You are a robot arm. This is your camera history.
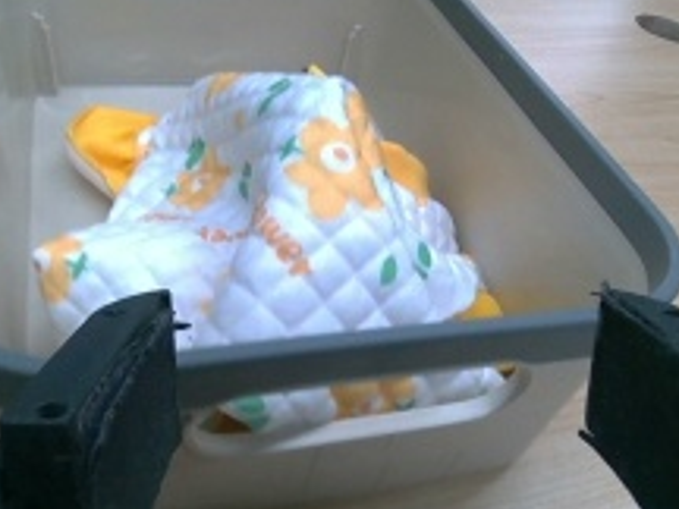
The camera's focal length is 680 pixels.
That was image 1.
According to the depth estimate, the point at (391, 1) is 0.351 m from the camera.
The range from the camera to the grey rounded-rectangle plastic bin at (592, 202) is 0.221 m.
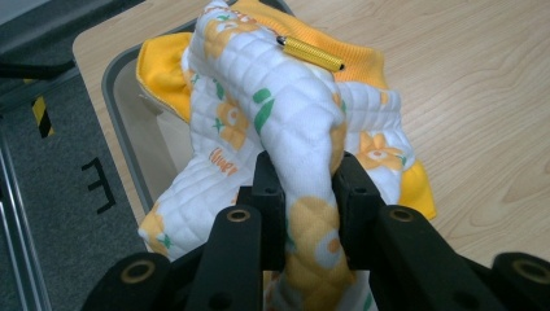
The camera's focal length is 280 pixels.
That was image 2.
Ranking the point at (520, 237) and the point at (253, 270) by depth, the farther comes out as the point at (520, 237).
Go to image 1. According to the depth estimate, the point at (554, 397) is 0.196 m from the camera.
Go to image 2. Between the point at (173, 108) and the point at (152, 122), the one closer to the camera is the point at (173, 108).
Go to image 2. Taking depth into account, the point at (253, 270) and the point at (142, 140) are 0.261 m apart.
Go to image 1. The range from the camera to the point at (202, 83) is 0.272 m.
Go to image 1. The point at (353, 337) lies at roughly 0.144 m from the camera.
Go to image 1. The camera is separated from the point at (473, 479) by 0.227 m.
